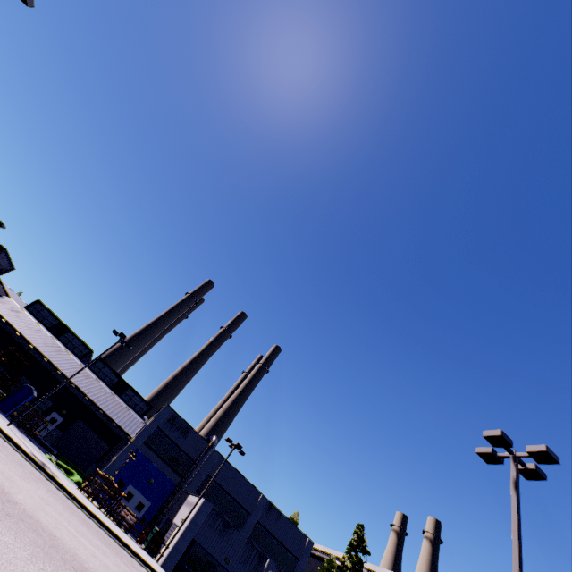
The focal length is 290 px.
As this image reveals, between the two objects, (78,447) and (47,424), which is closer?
(47,424)

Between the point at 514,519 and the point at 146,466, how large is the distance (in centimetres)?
3333

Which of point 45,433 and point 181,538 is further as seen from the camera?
point 45,433

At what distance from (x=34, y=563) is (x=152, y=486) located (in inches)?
1117

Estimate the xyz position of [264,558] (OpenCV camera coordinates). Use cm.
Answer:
(-188, 2438, 2562)

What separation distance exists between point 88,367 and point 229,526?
2939cm

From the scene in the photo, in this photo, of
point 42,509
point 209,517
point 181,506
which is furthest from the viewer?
point 181,506

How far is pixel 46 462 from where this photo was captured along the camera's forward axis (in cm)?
2109

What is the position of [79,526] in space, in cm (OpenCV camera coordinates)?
(-1017, 1189, 1412)

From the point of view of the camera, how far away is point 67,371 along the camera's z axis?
1300 inches

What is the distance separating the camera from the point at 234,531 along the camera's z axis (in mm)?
25422

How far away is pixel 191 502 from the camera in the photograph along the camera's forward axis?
90.6 feet

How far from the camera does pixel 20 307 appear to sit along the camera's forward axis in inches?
1469

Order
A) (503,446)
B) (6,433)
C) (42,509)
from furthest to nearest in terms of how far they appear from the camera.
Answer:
(6,433)
(42,509)
(503,446)

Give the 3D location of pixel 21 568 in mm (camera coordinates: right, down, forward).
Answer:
(-5905, 6325, 6395)

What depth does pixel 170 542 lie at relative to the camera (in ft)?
75.5

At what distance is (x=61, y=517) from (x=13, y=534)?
23.7 ft

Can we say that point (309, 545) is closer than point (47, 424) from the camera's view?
No

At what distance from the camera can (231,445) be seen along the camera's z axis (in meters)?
29.0

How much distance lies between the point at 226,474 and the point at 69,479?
1590 centimetres

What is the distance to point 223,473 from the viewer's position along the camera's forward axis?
112ft

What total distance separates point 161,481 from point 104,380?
18.0 meters

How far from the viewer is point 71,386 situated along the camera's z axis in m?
36.5
